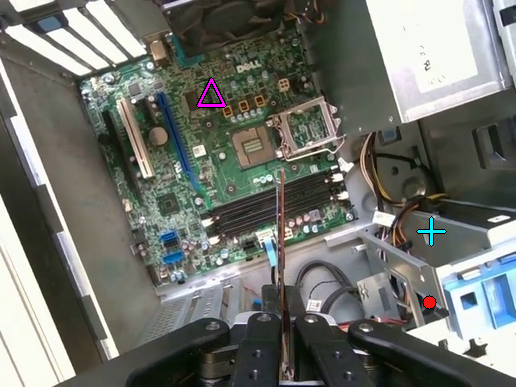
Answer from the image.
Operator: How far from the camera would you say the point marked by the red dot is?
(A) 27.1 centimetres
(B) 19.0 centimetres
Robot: A
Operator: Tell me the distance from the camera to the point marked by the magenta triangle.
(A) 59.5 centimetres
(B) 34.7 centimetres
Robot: B
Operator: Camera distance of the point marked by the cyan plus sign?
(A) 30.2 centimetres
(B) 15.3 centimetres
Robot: A
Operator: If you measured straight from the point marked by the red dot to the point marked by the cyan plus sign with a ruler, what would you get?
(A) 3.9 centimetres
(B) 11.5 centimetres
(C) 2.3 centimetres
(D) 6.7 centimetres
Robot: D
